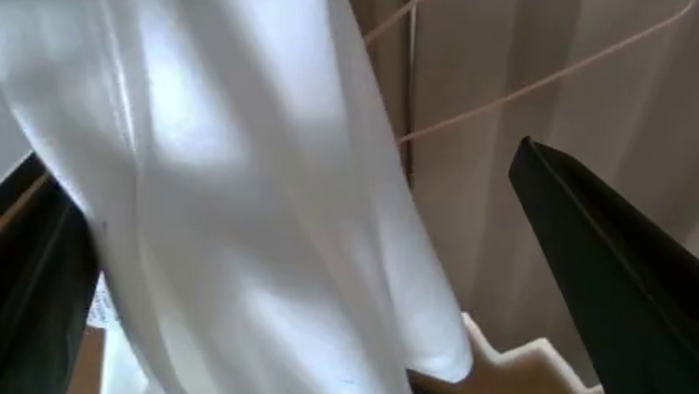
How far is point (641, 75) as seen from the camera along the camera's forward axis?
2.141 feet

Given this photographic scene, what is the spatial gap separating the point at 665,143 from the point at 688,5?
202 millimetres

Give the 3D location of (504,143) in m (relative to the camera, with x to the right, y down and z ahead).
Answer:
(0.225, -0.080, 0.824)

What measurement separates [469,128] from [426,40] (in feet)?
0.536

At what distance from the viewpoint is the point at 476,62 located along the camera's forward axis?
2.350 ft

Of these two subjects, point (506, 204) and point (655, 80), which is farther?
point (506, 204)

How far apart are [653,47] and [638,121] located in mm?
114

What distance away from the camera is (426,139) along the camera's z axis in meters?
0.872

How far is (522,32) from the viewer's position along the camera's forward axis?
2.167 ft

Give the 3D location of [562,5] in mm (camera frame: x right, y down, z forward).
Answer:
(232, -212, 618)

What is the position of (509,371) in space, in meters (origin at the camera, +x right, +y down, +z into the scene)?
(0.339, 0.378, 1.218)

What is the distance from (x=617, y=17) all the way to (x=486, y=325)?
83.0cm

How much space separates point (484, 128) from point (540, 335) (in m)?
0.632

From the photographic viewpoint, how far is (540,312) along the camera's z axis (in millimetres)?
1165

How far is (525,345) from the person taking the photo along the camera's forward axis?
1.249 meters

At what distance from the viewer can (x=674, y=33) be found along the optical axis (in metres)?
0.601

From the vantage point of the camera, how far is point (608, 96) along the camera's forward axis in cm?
69.1

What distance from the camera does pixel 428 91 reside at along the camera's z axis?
79.0 centimetres

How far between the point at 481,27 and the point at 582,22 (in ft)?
0.360
